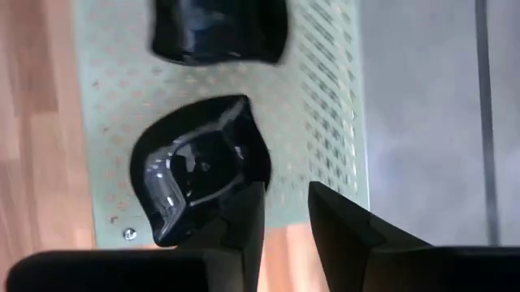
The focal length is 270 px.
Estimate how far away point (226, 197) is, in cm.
17.9
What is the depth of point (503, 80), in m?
1.483
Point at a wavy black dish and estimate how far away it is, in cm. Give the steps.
Location: (201, 158)
Endpoints: (136, 193), (264, 142)
Size in pixels = √((264 − 136)² + (193 − 142)²) = 138 px
Physical size ≈ 8.9 cm
Distance from the camera = focal length × physical size ÷ size in pixels = 270 × 8.9 ÷ 138 = 17.4 cm
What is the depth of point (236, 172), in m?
0.179
